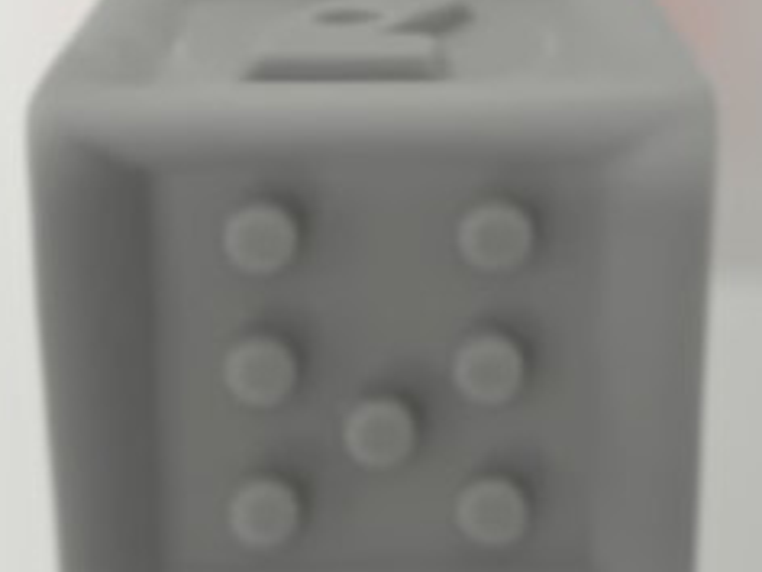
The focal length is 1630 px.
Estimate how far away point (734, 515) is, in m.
0.259
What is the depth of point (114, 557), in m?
0.138
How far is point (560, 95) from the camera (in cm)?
13.2
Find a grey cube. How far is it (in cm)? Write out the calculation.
Location: (372, 205)
Edge pixels: (40, 308), (702, 308)
Apparent span = 702 - 40 = 662 px
True span ≈ 5.4 cm
Distance = focal length * true span / apparent span = 1630 * 5.4 / 662 = 13.3 cm
